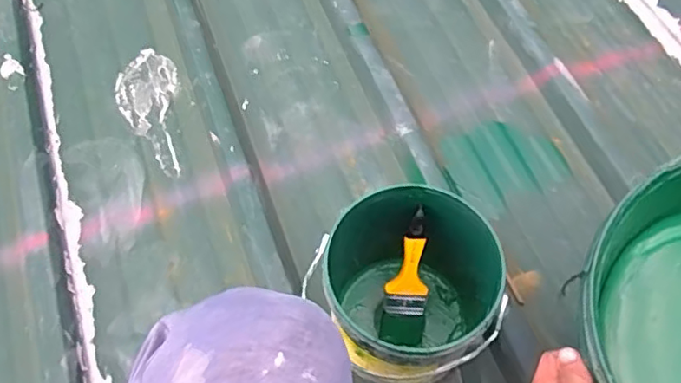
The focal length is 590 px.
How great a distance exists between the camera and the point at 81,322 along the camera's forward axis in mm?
746

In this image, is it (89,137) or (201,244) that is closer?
(201,244)

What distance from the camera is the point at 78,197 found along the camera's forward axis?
0.854 meters

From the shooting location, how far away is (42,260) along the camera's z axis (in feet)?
2.536

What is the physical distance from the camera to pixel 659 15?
0.978 metres

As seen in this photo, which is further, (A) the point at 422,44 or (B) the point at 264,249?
(A) the point at 422,44

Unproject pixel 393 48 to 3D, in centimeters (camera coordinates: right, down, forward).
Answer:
(8.4, -22.8, 94.9)

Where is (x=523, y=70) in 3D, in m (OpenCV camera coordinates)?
(0.285, -0.189, 0.929)

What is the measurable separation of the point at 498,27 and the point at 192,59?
497 mm

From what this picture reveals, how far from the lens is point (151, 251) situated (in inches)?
31.52

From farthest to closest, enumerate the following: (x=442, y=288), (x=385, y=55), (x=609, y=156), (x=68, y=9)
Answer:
(x=68, y=9)
(x=385, y=55)
(x=609, y=156)
(x=442, y=288)

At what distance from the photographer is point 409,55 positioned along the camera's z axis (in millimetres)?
948

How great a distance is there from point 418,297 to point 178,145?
0.431 m

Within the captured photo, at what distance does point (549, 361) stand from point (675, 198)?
185mm

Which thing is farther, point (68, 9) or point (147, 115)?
point (68, 9)

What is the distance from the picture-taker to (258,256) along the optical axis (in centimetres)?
77.4

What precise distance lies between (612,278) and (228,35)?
0.704 m

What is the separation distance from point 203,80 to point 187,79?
30mm

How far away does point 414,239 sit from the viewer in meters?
0.648

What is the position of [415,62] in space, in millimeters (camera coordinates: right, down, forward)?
(119, -204, 941)

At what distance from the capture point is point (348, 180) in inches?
33.62

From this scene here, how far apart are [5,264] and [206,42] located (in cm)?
44.7

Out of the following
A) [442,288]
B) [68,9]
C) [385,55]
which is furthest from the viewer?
[68,9]
